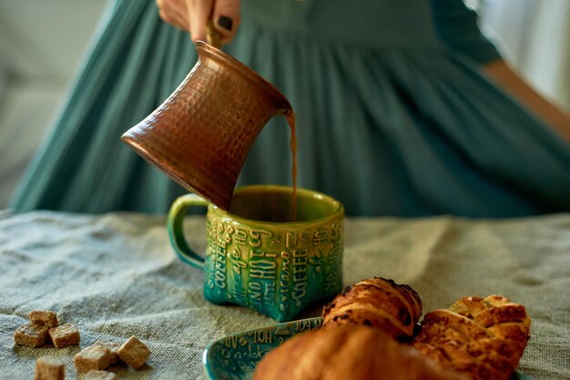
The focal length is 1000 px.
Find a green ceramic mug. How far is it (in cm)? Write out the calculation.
Pixel: (266, 249)
Endpoints: (169, 236), (340, 256)
Size in the image = √((340 - 169)² + (256 - 236)²) = 172 px
Physical size ≈ 12.2 cm
Depth = focal length × physical size / size in the image = 1000 × 12.2 / 172 = 70.9 cm
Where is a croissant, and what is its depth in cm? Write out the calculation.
Pixel: (376, 307)
Endpoints: (324, 306), (421, 309)
Size in the image = √((421 - 324)² + (309 - 306)²) = 97 px
Physical size ≈ 5.9 cm
Depth = focal length × physical size / size in the image = 1000 × 5.9 / 97 = 60.8 cm
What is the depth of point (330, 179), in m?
1.026
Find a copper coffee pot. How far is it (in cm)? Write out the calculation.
Pixel: (208, 124)
Endpoints: (168, 175), (250, 69)
Size in the image = √((250 - 168)² + (175 - 69)²) = 134 px
Physical size ≈ 8.9 cm
Depth = focal length × physical size / size in the image = 1000 × 8.9 / 134 = 66.4 cm
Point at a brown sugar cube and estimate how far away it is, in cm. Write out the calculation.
Pixel: (92, 358)
Endpoints: (73, 363), (110, 354)
Size in the image = √((110 - 73)² + (363 - 354)²) = 38 px
Physical size ≈ 2.4 cm
Depth = focal length × physical size / size in the image = 1000 × 2.4 / 38 = 63.2 cm
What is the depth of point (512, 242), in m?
0.897
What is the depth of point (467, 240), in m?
0.911
